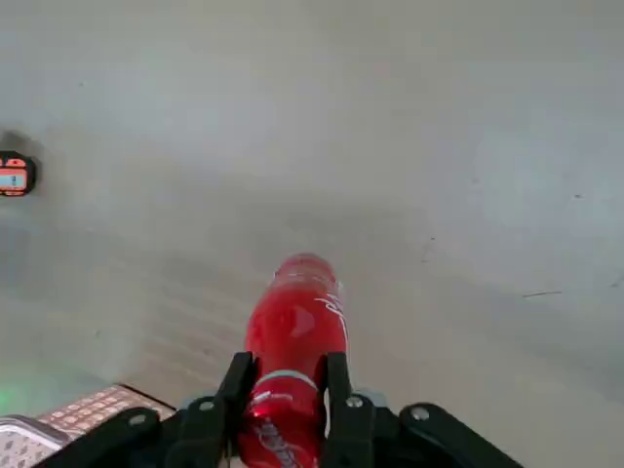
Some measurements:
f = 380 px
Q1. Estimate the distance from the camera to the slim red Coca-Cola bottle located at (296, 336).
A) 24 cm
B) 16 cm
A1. B

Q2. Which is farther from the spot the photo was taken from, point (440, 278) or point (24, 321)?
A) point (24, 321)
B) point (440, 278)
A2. A

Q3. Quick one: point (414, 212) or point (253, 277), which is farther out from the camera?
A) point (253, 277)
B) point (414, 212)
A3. A

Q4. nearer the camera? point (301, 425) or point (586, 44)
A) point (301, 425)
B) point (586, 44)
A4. A

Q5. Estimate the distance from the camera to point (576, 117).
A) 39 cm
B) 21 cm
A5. A

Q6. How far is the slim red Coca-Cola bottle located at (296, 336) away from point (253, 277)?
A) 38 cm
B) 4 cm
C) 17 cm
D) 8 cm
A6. A

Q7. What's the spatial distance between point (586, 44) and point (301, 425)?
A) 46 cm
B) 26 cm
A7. A

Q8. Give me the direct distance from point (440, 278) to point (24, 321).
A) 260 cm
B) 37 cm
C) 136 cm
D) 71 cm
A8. D

